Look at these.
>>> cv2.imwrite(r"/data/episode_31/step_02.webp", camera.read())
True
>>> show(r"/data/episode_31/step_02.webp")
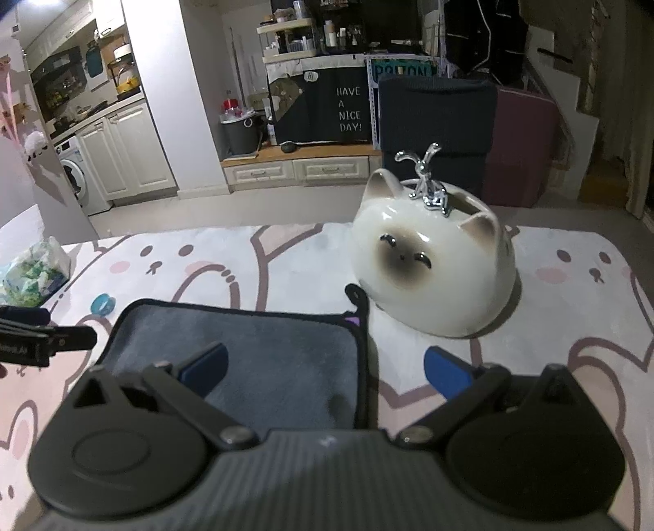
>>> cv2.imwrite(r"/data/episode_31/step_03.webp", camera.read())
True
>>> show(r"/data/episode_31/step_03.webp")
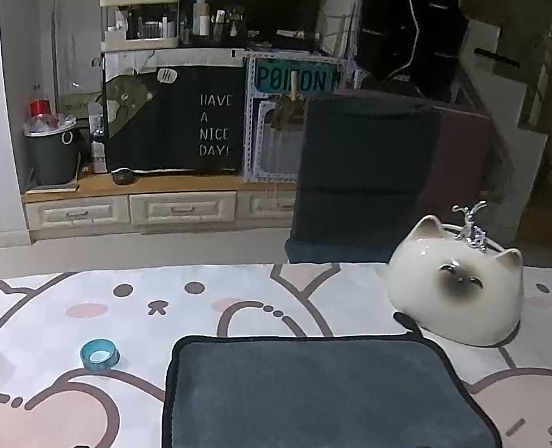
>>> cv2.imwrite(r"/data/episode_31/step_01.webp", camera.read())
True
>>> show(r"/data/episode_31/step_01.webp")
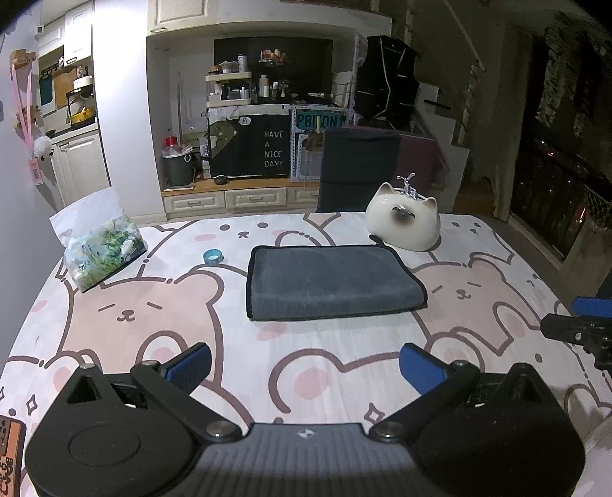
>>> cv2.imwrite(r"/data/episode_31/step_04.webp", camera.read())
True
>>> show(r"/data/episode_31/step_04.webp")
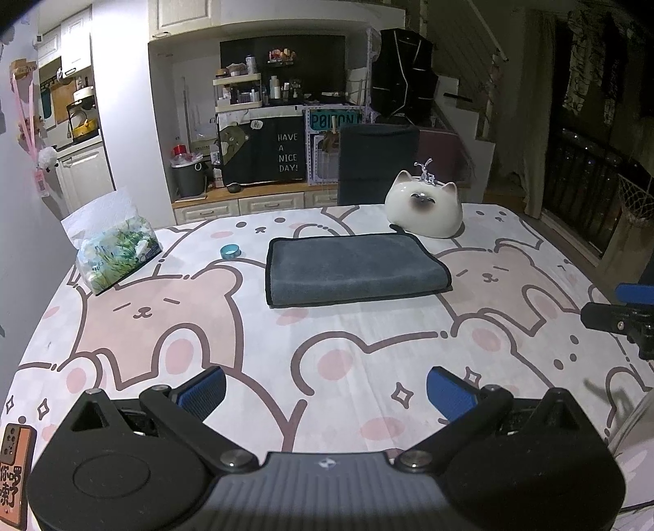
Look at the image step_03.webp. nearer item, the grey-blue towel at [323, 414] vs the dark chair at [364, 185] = The grey-blue towel.
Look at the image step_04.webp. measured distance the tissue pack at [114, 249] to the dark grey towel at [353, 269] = 45 cm.
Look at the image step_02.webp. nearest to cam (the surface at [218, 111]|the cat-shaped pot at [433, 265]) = The cat-shaped pot at [433, 265].
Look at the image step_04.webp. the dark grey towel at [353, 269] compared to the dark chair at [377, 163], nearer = The dark grey towel.
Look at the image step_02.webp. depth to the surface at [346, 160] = 176 cm.
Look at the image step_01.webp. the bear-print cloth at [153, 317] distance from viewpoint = 41 cm.
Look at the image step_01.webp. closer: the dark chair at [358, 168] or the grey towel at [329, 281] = The grey towel.
